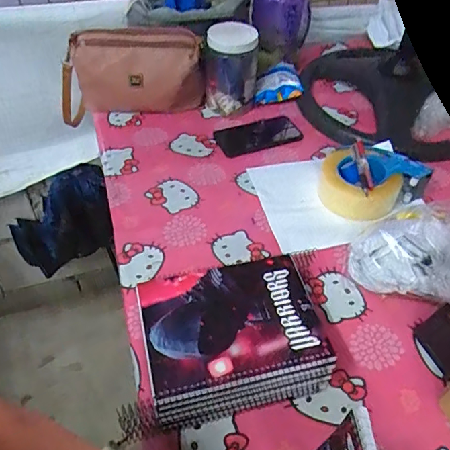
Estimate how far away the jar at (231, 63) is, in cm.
91.4
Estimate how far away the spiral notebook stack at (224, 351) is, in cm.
54.2
